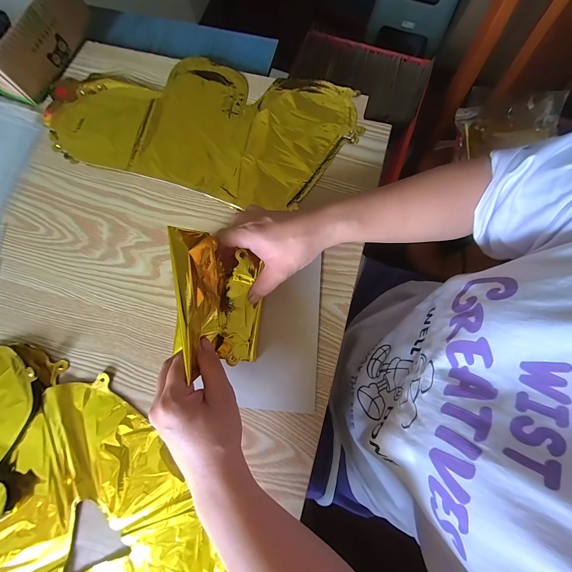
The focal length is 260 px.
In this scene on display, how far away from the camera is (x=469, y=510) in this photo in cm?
16.3

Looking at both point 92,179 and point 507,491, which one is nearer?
point 507,491

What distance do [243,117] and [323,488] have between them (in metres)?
0.599

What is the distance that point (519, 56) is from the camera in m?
0.606

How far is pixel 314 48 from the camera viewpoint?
2.412 feet

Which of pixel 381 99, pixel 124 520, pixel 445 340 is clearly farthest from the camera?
pixel 381 99

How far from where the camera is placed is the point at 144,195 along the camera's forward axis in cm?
37.4

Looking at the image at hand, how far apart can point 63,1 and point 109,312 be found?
478 millimetres

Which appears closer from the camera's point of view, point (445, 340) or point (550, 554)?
point (550, 554)

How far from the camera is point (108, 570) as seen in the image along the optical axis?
27.6cm

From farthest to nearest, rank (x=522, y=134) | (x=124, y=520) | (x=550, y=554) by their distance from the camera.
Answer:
(x=522, y=134)
(x=124, y=520)
(x=550, y=554)

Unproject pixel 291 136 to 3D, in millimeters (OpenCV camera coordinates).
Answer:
(8, -215, 379)

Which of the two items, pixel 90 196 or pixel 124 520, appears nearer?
pixel 124 520

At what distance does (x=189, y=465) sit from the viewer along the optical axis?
213 millimetres

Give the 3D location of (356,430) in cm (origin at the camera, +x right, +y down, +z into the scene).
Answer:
(8.8, 18.0, 32.9)

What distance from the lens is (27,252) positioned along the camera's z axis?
1.189 ft

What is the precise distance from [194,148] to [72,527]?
1.570 feet

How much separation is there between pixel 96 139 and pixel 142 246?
184mm

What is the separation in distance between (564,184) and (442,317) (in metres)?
0.141

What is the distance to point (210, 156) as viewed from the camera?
37.7 cm

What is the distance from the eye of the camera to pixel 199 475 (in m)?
0.211

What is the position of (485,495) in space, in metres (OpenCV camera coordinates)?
(0.118, 0.124, 0.157)

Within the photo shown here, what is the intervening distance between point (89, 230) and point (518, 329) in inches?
18.99
